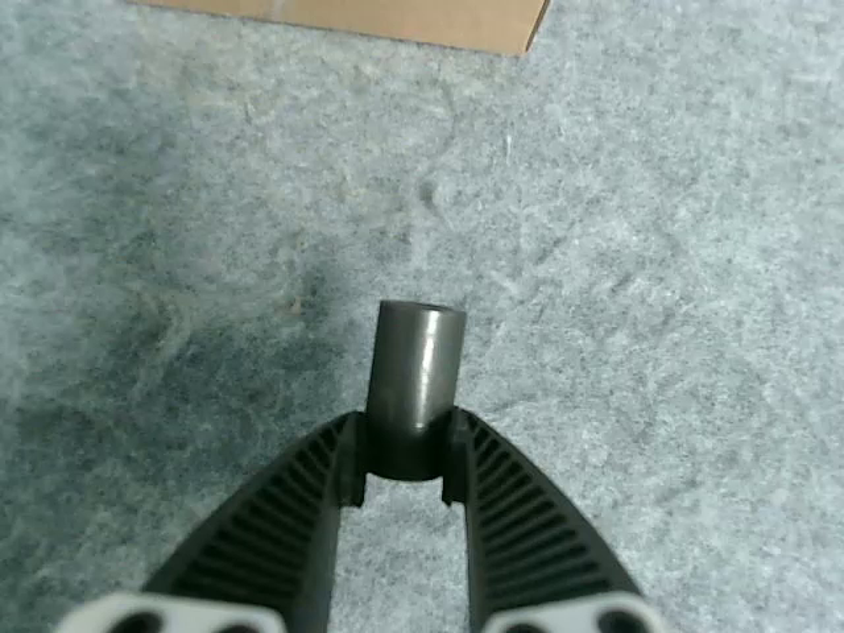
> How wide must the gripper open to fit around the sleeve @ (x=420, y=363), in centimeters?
around 1.9 centimeters
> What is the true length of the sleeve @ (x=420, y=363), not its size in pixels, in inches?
around 1.5 inches
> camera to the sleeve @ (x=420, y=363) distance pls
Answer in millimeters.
around 123 millimeters
